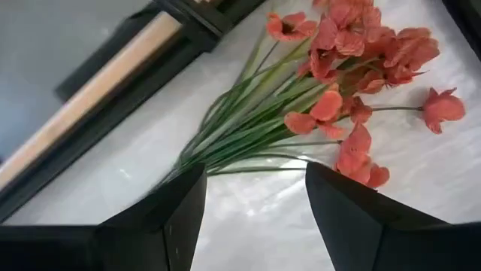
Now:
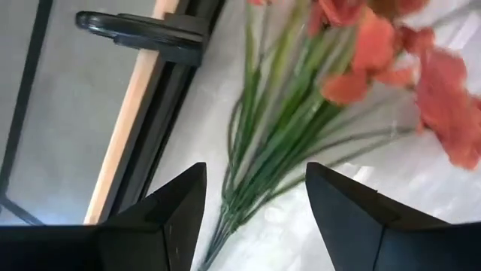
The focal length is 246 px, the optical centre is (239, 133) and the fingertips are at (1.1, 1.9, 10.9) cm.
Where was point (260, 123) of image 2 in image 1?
[233, 118]
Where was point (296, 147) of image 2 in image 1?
[250, 146]
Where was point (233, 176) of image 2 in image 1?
[195, 145]
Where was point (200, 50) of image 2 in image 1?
[215, 41]
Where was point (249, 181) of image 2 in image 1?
[206, 155]
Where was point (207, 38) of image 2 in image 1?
[224, 34]
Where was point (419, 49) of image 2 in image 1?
[357, 120]
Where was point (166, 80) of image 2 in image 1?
[177, 50]
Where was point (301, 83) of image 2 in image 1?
[275, 104]
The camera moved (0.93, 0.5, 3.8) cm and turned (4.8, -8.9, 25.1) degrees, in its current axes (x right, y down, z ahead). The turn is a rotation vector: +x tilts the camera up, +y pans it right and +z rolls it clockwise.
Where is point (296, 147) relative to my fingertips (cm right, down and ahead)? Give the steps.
In image 1: (250, 146)
Lens distortion: small
With the camera's turn undone = (250, 146) rotated by (-4.8, 8.9, -25.1) degrees = (297, 152)
Disparity in y = 152 - 147 = 5 px, too small to triangulate
Depth: about 14.8 cm
Right of the camera = (x - centre x) * depth / focal length = (296 - 239) * 14.8 / 246 = 3.4 cm
Down from the camera = (y - centre y) * depth / focal length = (147 - 133) * 14.8 / 246 = 0.8 cm
Offset = (right, down, depth) - fingertips = (3.4, 0.8, 14.8) - (1.1, 1.9, 10.9) = (2.3, -1.1, 3.9) cm
Would closing now pinch that exact spot? no
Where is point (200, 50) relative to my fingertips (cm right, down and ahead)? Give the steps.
In image 1: (215, 41)
Lens distortion: small
With the camera's turn undone = (215, 41) rotated by (-4.8, 8.9, -25.1) degrees = (221, 74)
Disparity in y = 74 - 50 = 24 px
Pixels from centre = 74 - 133 = -59 px
Depth = (focal length * move down - pixels from centre * move ahead) / disparity = (246 * 0.5 - (-59) * 3.8) / 24 = (123 - (-224.2)) / 24 = 347.2 / 24 = 14.5 cm
Right of the camera = (x - centre x) * depth / focal length = (200 - 239) * 14.5 / 246 = -2.3 cm
Down from the camera = (y - centre y) * depth / focal length = (50 - 133) * 14.5 / 246 = -4.9 cm
Offset = (right, down, depth) - fingertips = (-2.3, -4.9, 14.5) - (1.1, 1.9, 10.9) = (-3.4, -6.8, 3.6) cm
Would closing now pinch that exact spot? no
